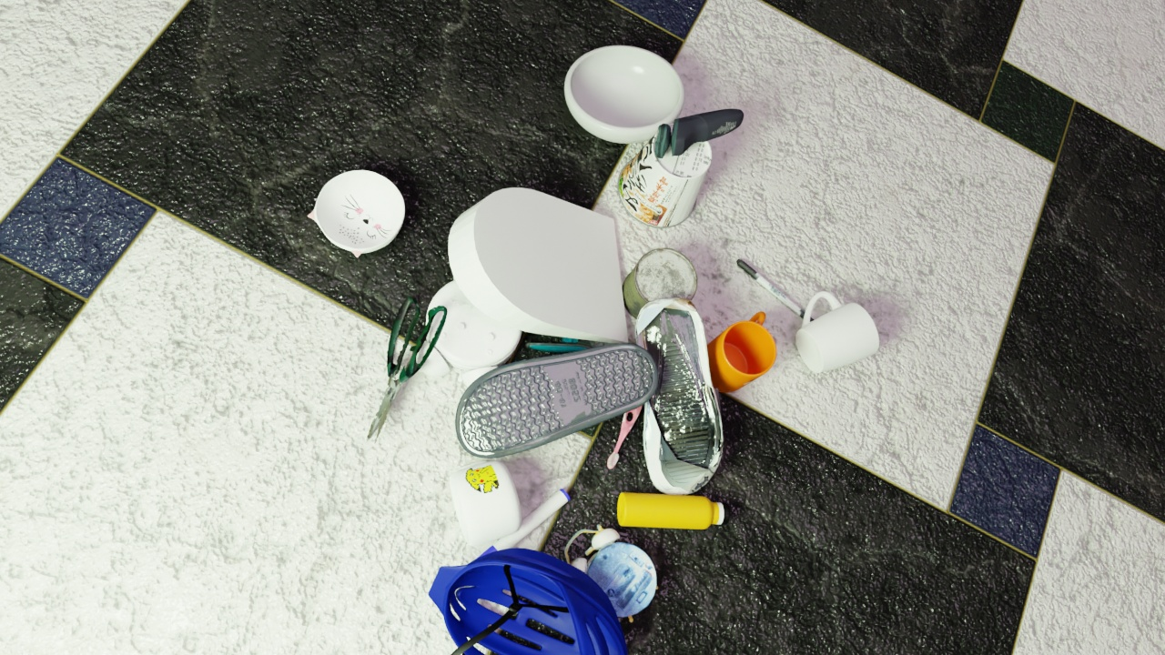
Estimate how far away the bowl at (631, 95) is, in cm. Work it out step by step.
Endpoints: (564, 94), (683, 94)
True size ≈ 17.7 cm
Apparent size = 683 - 564 = 119 px
Focal length ≈ 840 px
Depth = focal length * true size / apparent size = 840 * 17.7 / 119 = 124.9 cm
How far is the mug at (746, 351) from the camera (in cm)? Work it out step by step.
Endpoints: (710, 368), (773, 338)
True size ≈ 9.7 cm
Apparent size = sqrt((773 - 710)^2 + (368 - 338)^2) = 70 px
Depth = focal length * true size / apparent size = 840 * 9.7 / 70 = 116.4 cm
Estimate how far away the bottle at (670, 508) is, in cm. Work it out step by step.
Endpoints: (616, 509), (724, 514)
True size ≈ 14.2 cm
Apparent size = sqrt((724 - 616)^2 + (514 - 509)^2) = 108 px
Depth = focal length * true size / apparent size = 840 * 14.2 / 108 = 110.4 cm
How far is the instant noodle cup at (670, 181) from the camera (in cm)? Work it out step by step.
Endpoints: (618, 180), (704, 180)
True size ≈ 12.3 cm
Apparent size = 704 - 618 = 86 px
Depth = focal length * true size / apparent size = 840 * 12.3 / 86 = 120.1 cm
